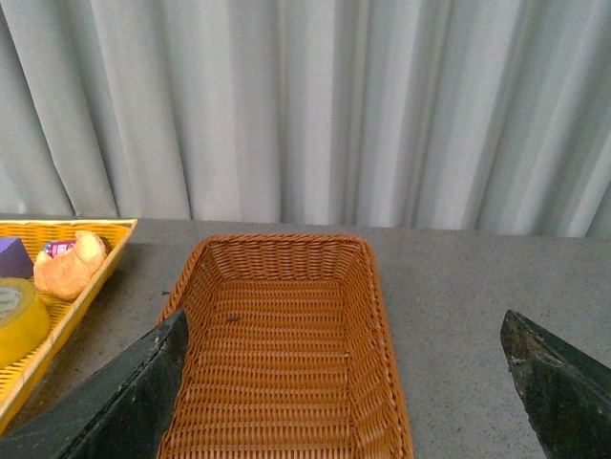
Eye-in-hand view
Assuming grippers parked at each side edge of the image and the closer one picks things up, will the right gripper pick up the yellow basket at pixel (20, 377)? no
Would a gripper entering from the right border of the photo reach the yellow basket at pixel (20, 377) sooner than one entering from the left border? no
